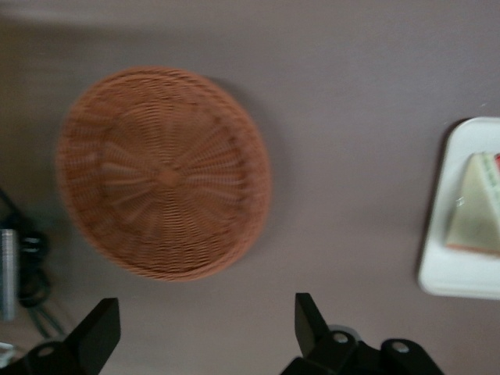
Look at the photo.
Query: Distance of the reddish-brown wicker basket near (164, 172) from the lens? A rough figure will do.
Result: Around 44 cm.
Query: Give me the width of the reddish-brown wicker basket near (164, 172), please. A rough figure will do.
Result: Around 29 cm.
